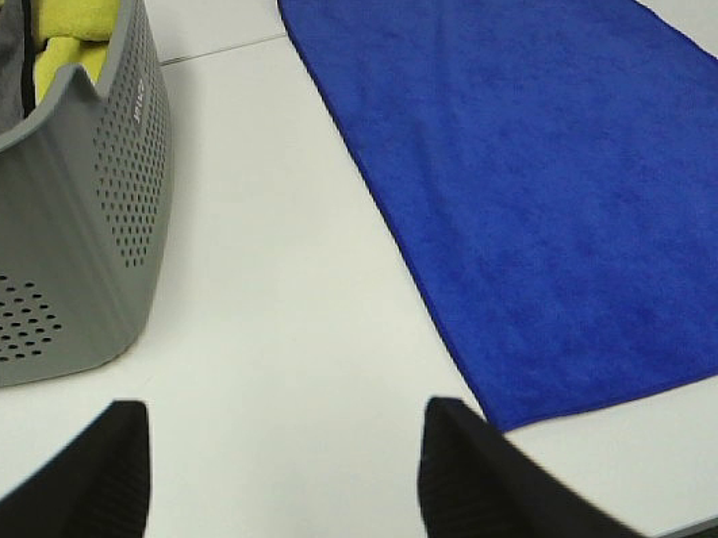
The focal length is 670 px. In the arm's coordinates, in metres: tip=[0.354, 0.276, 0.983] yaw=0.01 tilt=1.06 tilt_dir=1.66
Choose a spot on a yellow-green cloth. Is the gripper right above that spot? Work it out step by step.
Yellow-green cloth: pixel (76, 22)
Spot straight below the gripper: below the image
Offset right in the image ≈ -0.162 m
Offset up in the image ≈ 0.395 m
Image right, in the arm's axes = (cos(yaw), sin(yaw)) = (cos(0.01), sin(0.01)) = (1.000, 0.010)
Image up, in the arm's axes = (-sin(yaw), cos(yaw)) = (-0.010, 1.000)
Move = offset right * image right + offset up * image up = -0.162 * (1.000, 0.010) + 0.395 * (-0.010, 1.000) = (-0.166, 0.393) m
Target = tip + move = (0.354, 0.276) + (-0.166, 0.393) = (0.188, 0.669) m
Length of the move = sqrt((-0.166)^2 + 0.393^2) = 0.427 m
Lined up (within 0.02 m)? 0.427 >= 0.02, so no
